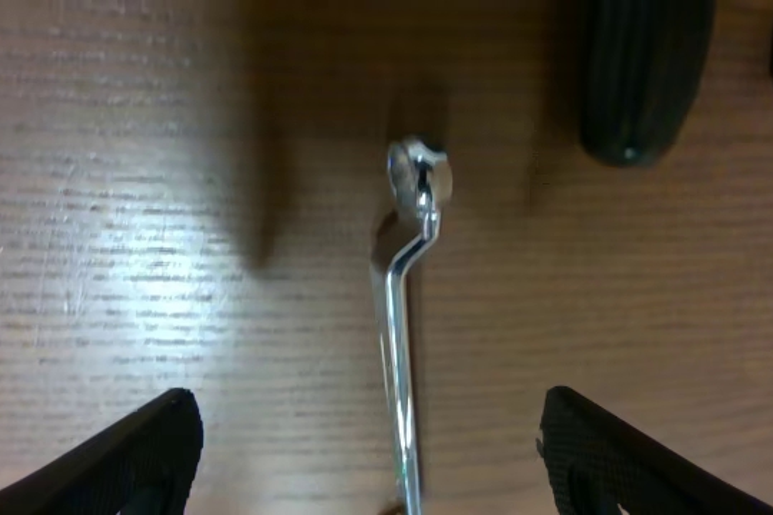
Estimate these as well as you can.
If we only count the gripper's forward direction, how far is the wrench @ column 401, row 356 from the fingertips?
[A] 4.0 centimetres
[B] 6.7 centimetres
A
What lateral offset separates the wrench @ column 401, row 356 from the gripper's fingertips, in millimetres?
right: 11 millimetres
